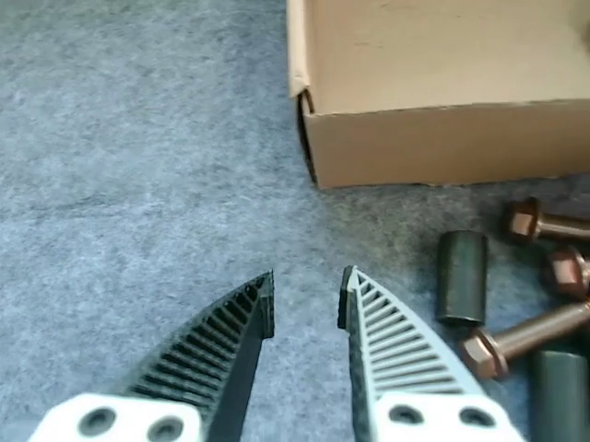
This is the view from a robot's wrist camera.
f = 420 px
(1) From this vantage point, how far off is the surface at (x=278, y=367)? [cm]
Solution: Maybe 16 cm.
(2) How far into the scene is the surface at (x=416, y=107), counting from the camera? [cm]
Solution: The camera is 12 cm from the surface at (x=416, y=107).
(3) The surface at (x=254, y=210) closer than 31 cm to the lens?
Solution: yes
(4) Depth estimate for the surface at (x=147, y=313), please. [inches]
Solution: 7 in from the camera.
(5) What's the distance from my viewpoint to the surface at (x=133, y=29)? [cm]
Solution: Around 23 cm.
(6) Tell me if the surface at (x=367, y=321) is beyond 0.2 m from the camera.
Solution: no
